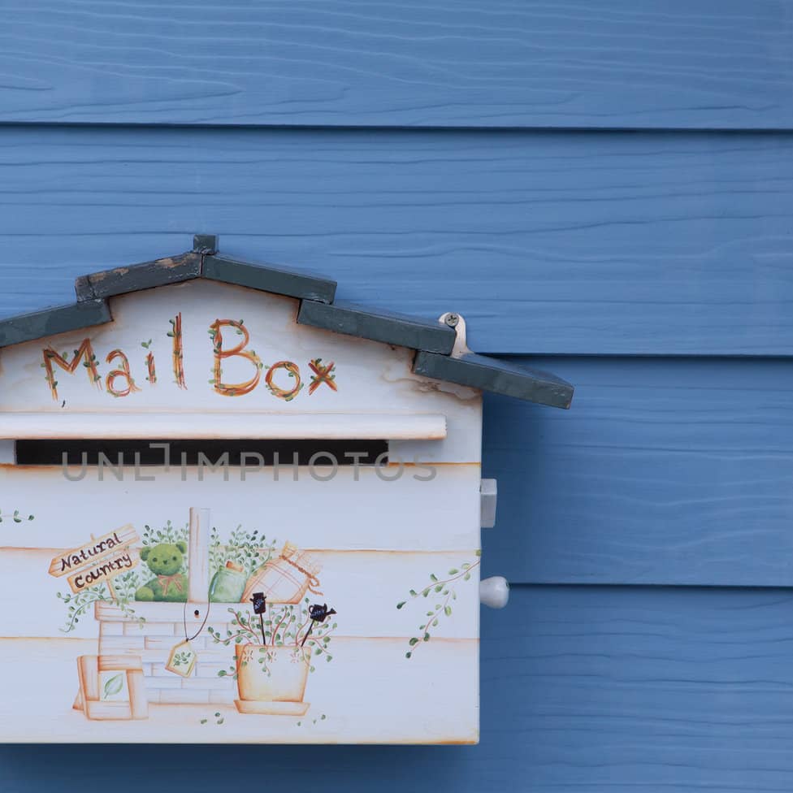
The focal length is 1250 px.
1. From end to end, how long is the dark mail slot opening?
Options: 10 centimetres | 2 centimetres | 21 centimetres | 5 centimetres
21 centimetres
2. Depth to the gray peaked roof at (222, 270), please.
Options: 35 centimetres | 65 centimetres
65 centimetres
3. I'd like the distance from the camera to the dark mail slot opening.
Options: 68 centimetres | 111 centimetres
68 centimetres
